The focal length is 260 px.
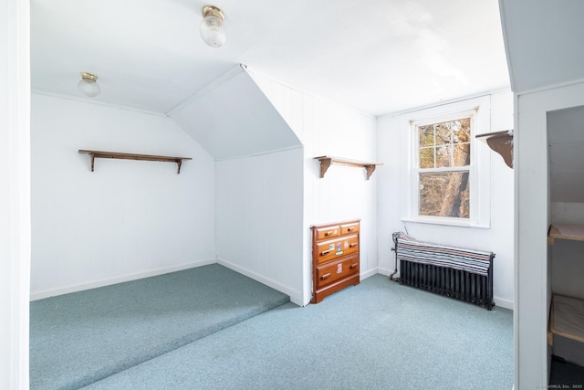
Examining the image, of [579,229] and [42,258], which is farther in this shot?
[42,258]

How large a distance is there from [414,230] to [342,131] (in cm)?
168

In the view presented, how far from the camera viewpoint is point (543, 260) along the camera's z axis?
49.1 inches

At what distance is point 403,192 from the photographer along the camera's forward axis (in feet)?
11.9

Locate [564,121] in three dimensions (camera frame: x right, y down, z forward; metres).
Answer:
(1.34, -0.36, 1.26)

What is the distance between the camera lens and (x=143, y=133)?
142 inches

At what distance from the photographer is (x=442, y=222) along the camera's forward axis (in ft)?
10.8

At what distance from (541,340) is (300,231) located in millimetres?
2007

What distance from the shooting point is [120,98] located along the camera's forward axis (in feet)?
10.3

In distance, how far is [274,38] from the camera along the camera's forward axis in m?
1.92

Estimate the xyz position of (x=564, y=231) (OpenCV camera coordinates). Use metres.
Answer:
(1.46, 0.20, 1.37)

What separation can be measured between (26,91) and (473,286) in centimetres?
395

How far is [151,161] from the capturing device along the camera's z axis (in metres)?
3.65

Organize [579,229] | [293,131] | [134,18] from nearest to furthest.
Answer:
[579,229], [134,18], [293,131]

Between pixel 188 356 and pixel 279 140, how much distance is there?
2265mm

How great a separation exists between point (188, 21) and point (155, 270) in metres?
3.22

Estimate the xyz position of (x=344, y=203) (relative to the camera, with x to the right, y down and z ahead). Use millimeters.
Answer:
(699, 109, 3410)

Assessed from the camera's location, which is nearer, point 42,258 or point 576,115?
point 576,115

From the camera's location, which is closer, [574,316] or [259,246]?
[574,316]

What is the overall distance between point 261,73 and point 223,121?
998mm

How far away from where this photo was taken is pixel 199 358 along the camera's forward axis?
2027 millimetres

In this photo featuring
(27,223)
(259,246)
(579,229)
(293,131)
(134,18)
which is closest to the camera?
(27,223)

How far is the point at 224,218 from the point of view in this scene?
4.08 metres
